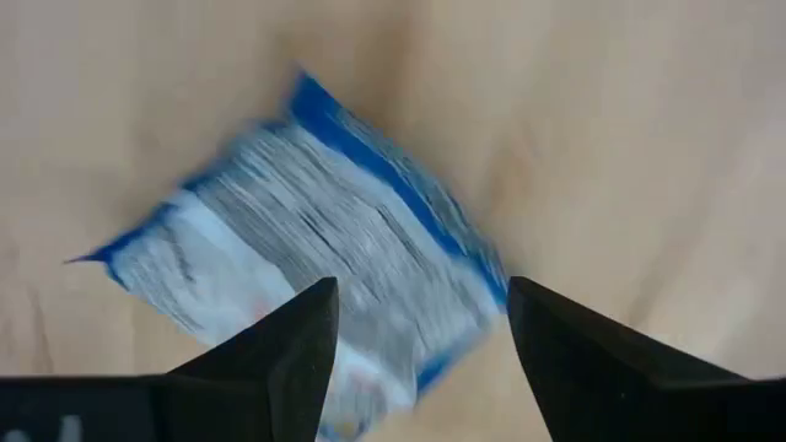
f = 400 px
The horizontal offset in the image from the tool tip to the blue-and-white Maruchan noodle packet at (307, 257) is 1.7in to the left.
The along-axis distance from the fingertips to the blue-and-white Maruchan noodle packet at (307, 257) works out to 1.8in.
